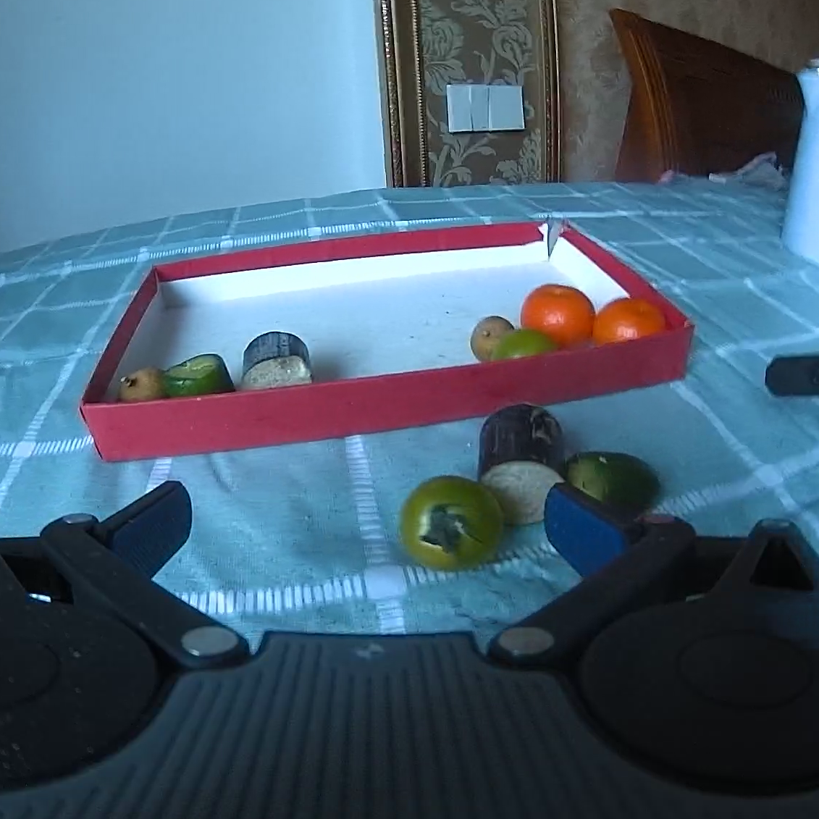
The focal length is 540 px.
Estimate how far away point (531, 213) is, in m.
0.567
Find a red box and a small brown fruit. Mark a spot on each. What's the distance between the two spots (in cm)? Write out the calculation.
Red box: at (386, 310), depth ≈ 35.7 cm
Small brown fruit: at (491, 329), depth ≈ 28.1 cm
Gap in the image plane ≈ 5.6 cm
Depth gap = 35.7 − 28.1 = 7.6 cm
Straight-line distance = √(gap in the image plane² + depth gap²) = √(5.6² + 7.6²) = 9.4 cm
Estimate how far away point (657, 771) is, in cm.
3.6
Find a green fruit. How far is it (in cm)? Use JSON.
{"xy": [450, 518], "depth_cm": 16.2}
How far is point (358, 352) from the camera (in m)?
0.310
